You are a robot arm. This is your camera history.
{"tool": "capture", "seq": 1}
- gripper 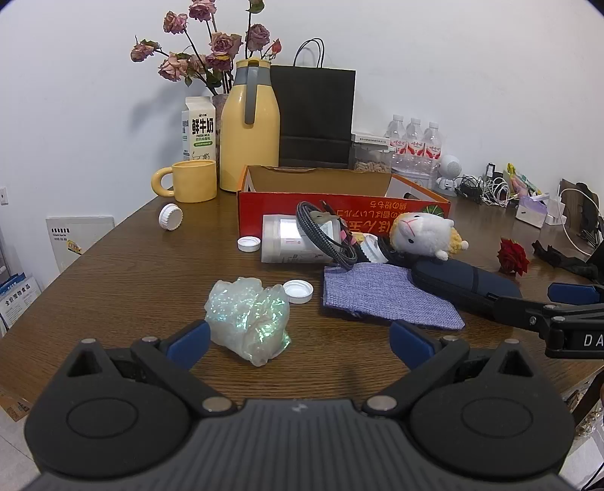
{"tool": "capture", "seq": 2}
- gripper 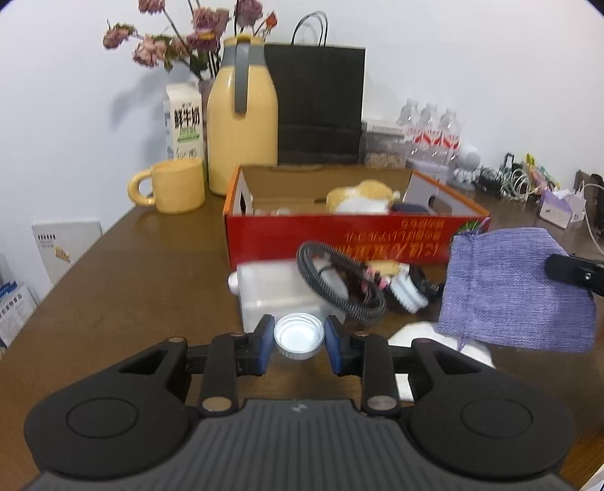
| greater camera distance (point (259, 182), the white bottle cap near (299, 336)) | point (259, 182) |
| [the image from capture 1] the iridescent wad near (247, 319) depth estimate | 17.6 cm |
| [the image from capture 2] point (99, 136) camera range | 65.4 cm |
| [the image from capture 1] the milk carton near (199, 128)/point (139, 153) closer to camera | the milk carton near (199, 128) |
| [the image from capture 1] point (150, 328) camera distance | 21.4 cm |
